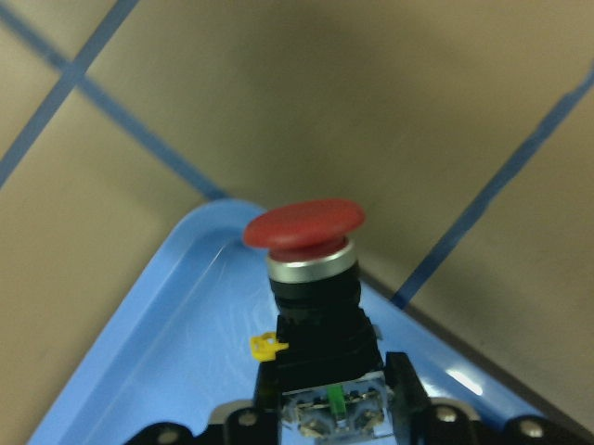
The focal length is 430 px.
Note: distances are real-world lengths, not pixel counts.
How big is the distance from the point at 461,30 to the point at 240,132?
0.488 feet

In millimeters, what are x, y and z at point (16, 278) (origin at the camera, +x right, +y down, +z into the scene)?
(-179, 35, 272)

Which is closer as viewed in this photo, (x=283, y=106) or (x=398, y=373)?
(x=398, y=373)

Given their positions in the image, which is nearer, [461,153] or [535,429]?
[535,429]

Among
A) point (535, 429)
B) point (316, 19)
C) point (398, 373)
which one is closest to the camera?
point (535, 429)

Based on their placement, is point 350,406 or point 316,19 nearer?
point 350,406

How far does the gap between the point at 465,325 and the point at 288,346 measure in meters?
0.166

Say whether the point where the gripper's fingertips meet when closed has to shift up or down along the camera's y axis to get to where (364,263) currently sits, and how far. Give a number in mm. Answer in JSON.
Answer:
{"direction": "up", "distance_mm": 32}

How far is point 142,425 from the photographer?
0.273m

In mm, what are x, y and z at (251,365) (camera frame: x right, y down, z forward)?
(-30, 89, 270)

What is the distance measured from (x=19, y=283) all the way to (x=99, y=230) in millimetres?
62

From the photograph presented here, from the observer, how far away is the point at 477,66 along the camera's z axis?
26.4cm

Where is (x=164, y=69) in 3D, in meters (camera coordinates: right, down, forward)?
(-0.083, -0.095, 0.263)

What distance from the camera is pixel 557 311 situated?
10.85 inches

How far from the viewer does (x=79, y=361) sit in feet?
0.898

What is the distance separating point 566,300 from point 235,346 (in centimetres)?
21.3

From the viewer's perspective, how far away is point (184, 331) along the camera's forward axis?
268 millimetres

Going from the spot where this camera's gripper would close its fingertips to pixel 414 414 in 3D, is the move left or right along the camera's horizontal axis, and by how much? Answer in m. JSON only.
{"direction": "right", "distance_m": 0.019}

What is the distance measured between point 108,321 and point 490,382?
0.235 metres

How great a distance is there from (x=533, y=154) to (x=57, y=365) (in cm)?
32.9

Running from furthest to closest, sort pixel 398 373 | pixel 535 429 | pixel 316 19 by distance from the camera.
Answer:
pixel 316 19 → pixel 398 373 → pixel 535 429

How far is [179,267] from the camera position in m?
0.252

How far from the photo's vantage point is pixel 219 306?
0.266m

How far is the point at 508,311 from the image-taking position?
27.6 centimetres

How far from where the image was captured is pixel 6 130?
265mm

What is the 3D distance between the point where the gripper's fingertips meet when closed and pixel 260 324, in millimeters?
112

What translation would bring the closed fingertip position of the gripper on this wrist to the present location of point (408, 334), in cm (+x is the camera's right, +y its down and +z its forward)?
(5.1, 0.6, 8.8)
